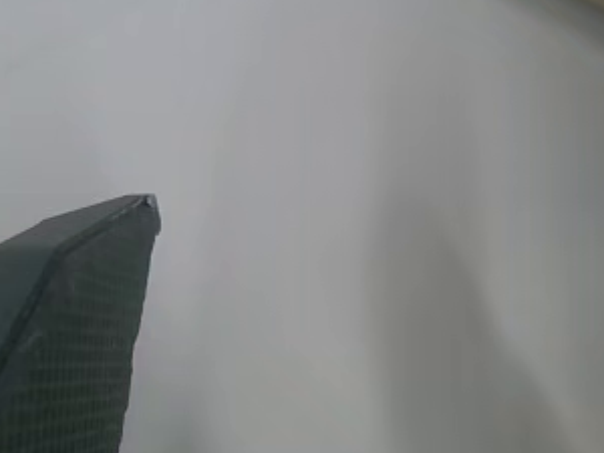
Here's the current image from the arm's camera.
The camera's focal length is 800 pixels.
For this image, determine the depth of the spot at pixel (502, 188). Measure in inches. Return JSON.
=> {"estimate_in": 6.5}
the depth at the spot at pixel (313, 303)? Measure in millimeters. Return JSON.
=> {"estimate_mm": 159}
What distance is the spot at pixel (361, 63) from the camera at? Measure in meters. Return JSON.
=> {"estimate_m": 0.198}
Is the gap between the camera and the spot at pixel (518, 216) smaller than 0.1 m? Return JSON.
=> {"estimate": false}
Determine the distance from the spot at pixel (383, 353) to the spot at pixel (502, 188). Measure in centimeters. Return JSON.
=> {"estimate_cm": 4.4}
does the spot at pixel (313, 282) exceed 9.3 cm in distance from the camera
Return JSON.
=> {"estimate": true}
